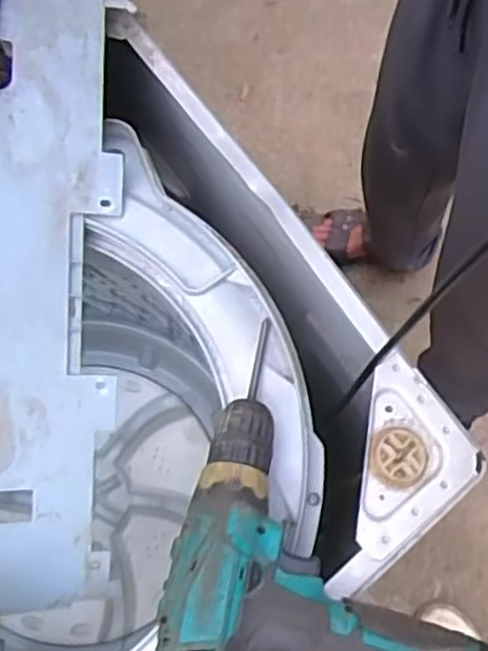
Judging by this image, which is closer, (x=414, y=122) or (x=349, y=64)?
(x=414, y=122)

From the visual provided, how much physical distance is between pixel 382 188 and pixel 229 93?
609 millimetres

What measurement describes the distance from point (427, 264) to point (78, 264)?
3.074 ft

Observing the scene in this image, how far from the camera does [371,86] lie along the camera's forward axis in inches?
60.85

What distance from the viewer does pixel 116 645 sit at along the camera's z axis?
2.687 ft

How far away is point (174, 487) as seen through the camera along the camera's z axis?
88.7cm

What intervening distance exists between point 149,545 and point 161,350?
0.776 feet

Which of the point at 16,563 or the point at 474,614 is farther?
the point at 474,614

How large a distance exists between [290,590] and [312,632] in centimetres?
2.6

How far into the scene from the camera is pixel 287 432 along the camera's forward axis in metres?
0.496

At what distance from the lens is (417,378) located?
1.559 ft

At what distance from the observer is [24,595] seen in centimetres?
56.5

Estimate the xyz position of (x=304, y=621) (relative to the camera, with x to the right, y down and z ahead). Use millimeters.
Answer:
(34, 165, 398)

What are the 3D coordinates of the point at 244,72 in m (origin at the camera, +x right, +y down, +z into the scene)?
(0.002, -0.519, 1.517)

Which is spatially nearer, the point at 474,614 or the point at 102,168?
the point at 102,168

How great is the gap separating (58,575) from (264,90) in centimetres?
117.5

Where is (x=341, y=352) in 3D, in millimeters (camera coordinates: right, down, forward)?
(81, 23, 602)

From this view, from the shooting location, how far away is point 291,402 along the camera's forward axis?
0.505m

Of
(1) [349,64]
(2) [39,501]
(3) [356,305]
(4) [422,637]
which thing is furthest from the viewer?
(1) [349,64]

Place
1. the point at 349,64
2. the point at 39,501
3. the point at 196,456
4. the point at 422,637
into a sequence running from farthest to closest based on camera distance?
the point at 349,64 → the point at 196,456 → the point at 39,501 → the point at 422,637

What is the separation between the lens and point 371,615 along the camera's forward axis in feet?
1.308

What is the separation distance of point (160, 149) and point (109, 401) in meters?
0.297

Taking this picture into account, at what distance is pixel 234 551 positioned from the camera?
0.412 metres
